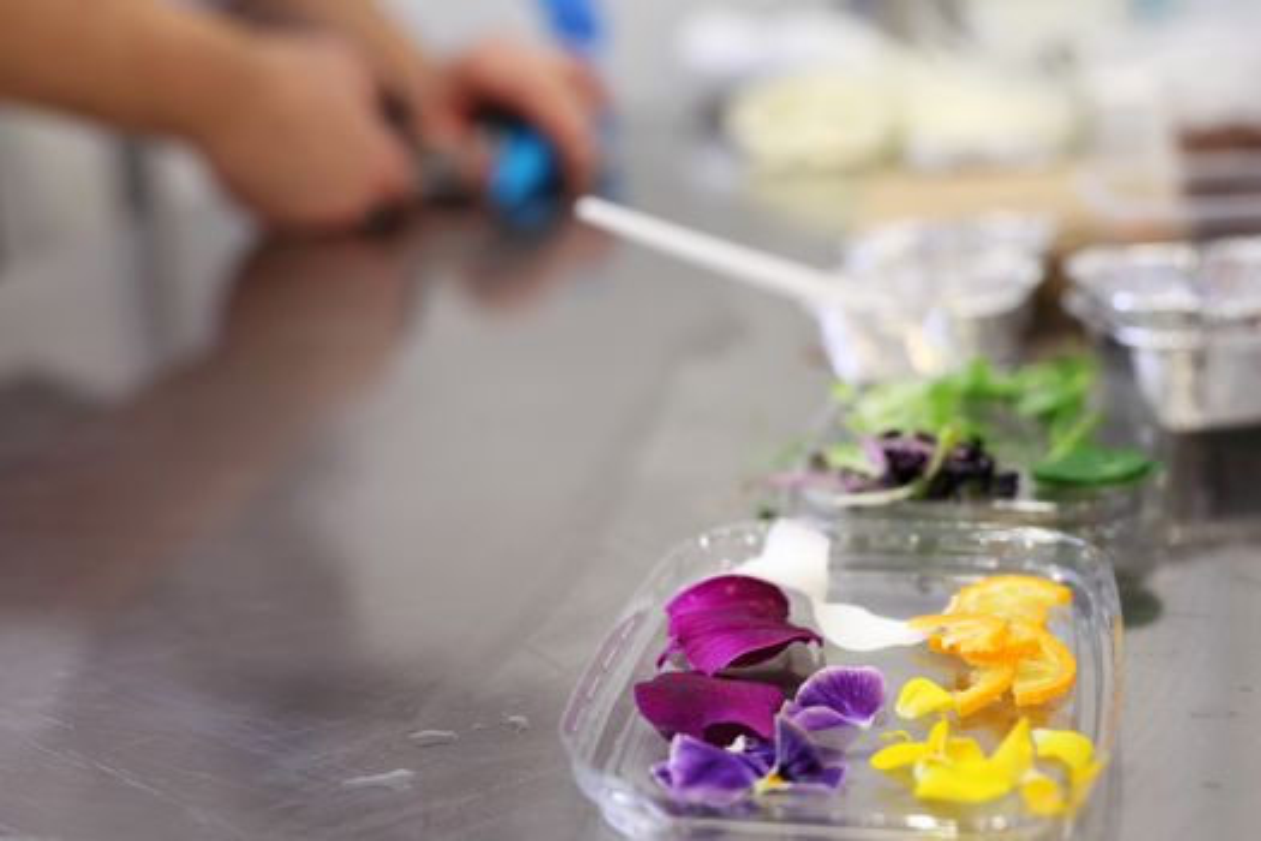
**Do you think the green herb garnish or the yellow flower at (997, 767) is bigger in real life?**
the green herb garnish

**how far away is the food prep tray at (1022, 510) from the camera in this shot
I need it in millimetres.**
958 millimetres

